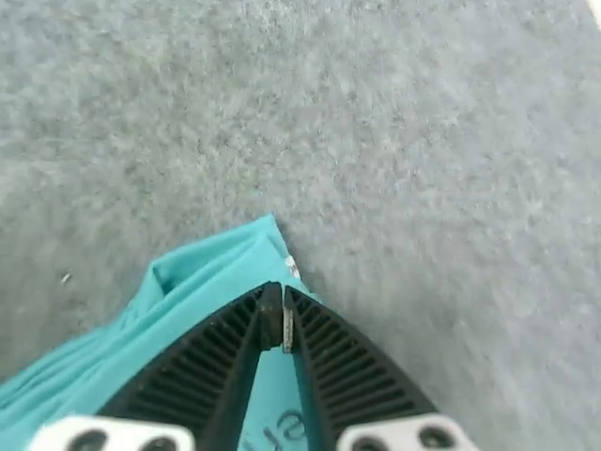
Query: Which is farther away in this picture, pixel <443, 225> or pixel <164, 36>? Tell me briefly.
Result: Looks like pixel <443, 225>.
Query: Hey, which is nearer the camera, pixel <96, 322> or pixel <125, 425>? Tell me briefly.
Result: Should be pixel <125, 425>.
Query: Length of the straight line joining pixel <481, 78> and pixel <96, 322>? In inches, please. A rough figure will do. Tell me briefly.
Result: roughly 8 inches
